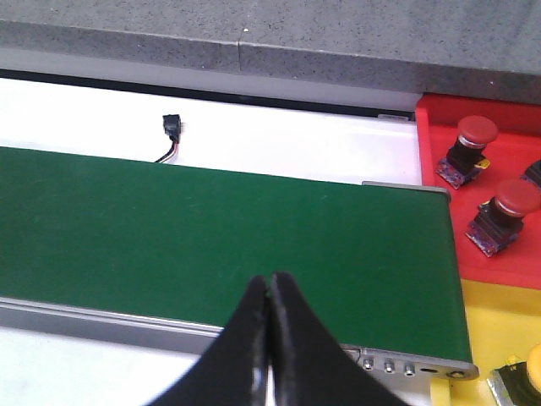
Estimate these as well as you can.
| end effector aim correction toward the yellow button located at (534, 359) | right 17.3 centimetres; down 13.0 centimetres |
| Euclidean distance to the red button located at (476, 128) from fingertips | 37.0 centimetres |
| tool tip to the red tray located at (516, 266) | 37.0 centimetres |
| distance from fingertips to the small black connector located at (172, 122) | 43.3 centimetres |
| the yellow button located at (534, 359) distance along gripper axis | 12.6 centimetres |
